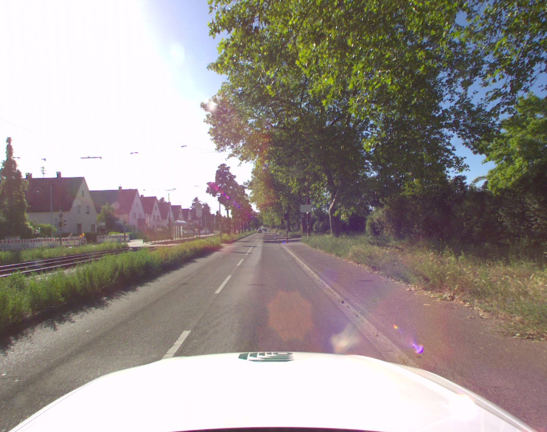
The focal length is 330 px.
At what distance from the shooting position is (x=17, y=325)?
4.97 metres

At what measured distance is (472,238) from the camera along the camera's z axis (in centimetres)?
1616

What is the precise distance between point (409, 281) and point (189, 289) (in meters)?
5.43

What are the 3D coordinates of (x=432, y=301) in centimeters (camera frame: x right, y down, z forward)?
(292, 156, 619)

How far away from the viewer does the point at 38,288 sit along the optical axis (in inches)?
243

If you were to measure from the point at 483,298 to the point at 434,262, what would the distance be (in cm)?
231

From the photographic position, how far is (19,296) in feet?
17.6

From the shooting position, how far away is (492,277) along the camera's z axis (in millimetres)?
5833

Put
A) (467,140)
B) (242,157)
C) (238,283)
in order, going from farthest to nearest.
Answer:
(242,157) → (467,140) → (238,283)

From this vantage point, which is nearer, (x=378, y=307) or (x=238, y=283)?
(x=378, y=307)

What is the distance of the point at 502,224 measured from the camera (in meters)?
14.2

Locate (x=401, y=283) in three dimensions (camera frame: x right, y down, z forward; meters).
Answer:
(3.05, 1.62, 8.04)

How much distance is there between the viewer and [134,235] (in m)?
62.6

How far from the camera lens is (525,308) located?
412cm

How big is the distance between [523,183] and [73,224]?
186 feet

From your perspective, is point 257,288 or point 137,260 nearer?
point 257,288

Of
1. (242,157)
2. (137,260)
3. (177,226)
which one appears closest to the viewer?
(137,260)

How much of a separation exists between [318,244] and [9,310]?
56.2 feet

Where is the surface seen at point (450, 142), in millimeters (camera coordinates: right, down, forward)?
(8145, -3329, 15796)

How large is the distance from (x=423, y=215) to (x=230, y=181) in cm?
3130

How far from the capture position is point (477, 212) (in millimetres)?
16222

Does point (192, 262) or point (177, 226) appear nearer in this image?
point (192, 262)

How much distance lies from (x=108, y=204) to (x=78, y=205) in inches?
575
